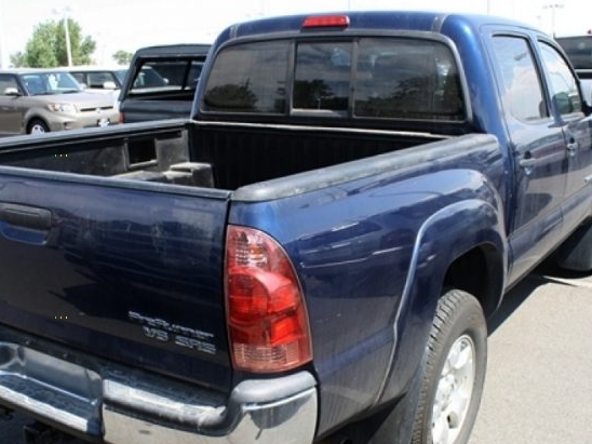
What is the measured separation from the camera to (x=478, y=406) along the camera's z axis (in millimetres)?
3546

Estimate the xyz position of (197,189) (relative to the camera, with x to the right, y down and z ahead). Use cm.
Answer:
(-32, -10, 232)

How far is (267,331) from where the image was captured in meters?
2.19

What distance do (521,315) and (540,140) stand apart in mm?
1685

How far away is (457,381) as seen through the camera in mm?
3337

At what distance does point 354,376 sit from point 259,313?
0.50 meters

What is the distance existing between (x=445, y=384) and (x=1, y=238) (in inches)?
77.8

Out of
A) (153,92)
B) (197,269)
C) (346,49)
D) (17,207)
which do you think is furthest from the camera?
(153,92)

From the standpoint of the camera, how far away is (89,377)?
2584mm

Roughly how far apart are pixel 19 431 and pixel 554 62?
4.11m

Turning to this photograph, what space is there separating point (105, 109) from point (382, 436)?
44.9 ft

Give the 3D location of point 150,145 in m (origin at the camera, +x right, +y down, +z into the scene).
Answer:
(-0.90, -0.48, 4.48)

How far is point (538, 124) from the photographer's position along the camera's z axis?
169 inches

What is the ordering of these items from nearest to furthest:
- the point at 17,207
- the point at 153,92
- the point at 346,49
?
1. the point at 17,207
2. the point at 346,49
3. the point at 153,92

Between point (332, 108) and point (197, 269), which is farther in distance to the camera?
point (332, 108)

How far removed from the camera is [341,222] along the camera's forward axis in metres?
2.41

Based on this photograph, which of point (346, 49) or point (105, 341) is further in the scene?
point (346, 49)

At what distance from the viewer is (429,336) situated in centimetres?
295

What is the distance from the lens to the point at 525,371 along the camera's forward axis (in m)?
4.42

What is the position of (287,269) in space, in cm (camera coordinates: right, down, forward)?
(-3, 15, 220)

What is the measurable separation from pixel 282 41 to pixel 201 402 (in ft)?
8.68

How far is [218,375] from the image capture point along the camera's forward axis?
230cm
